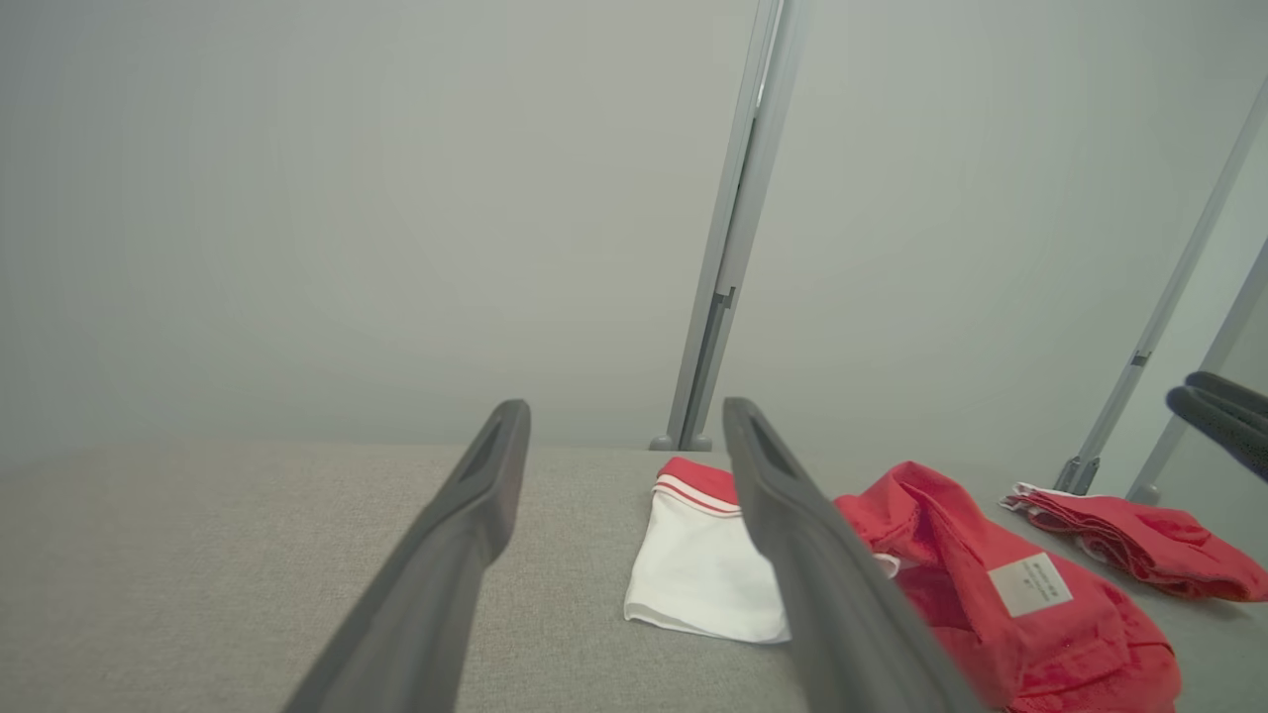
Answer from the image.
In reality, the label is 3.1 cm wide.
Measured from the camera, the label is 25.1 cm away.
The garment seen at <1142, 538> lies at roughly 38.0 cm from the camera.
